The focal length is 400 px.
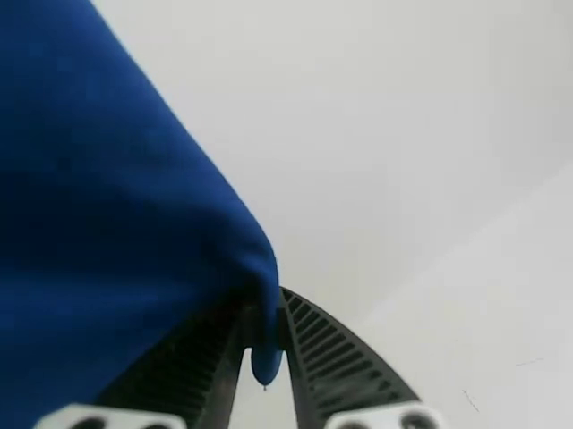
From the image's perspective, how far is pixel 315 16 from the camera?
18.84 inches

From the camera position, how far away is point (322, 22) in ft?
1.581

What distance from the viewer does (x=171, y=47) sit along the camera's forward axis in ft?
1.450

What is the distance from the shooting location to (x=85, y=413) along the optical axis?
69mm

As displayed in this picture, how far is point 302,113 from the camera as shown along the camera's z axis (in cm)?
50.1

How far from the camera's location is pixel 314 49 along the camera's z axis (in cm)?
48.6

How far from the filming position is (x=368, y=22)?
49.6 cm
